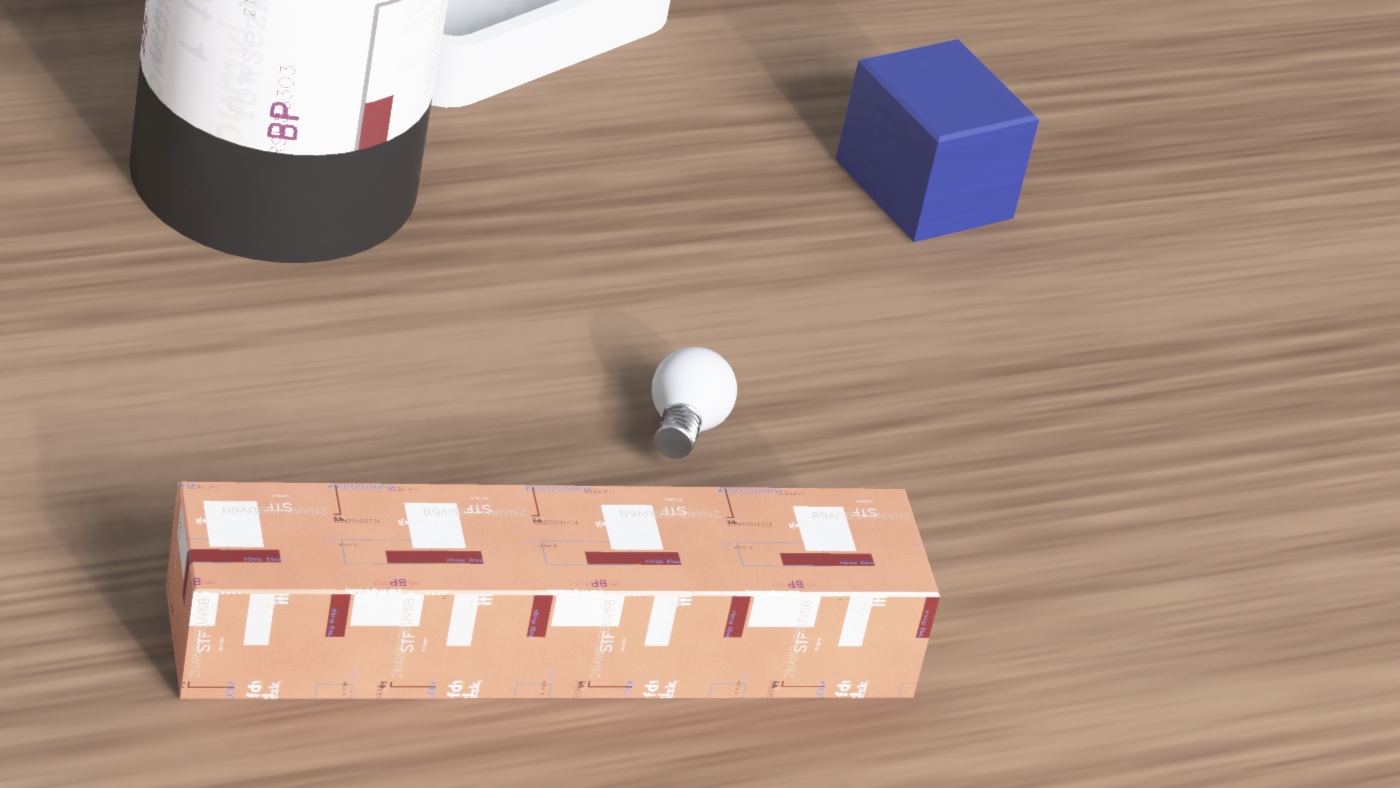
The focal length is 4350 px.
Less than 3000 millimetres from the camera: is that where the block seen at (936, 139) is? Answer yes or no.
yes
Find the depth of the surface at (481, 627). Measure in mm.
1141
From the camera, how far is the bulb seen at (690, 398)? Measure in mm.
1244
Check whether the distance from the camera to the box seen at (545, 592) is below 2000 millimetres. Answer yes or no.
yes
